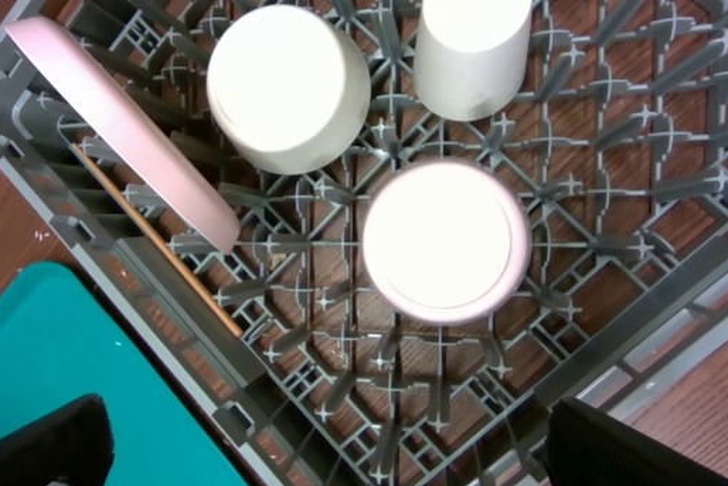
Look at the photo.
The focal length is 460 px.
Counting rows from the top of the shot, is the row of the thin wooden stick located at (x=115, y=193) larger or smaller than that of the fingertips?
The row number is smaller for the thin wooden stick located at (x=115, y=193).

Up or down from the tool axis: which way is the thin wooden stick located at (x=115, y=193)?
Go down.

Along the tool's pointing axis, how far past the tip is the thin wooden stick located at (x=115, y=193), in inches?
Still 13.1 inches.

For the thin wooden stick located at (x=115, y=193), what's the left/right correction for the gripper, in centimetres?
19.8 centimetres to the left, roughly.

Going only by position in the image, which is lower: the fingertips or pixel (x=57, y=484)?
Pixel (x=57, y=484) is lower in the image.

